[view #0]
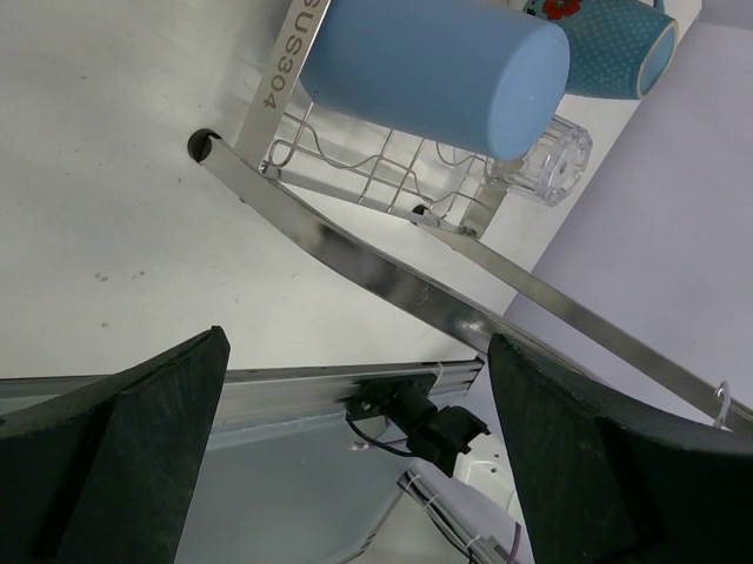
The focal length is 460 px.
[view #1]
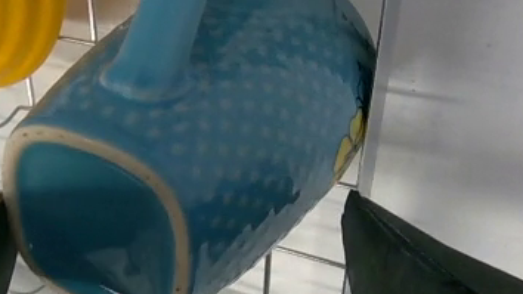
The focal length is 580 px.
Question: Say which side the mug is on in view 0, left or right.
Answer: Right.

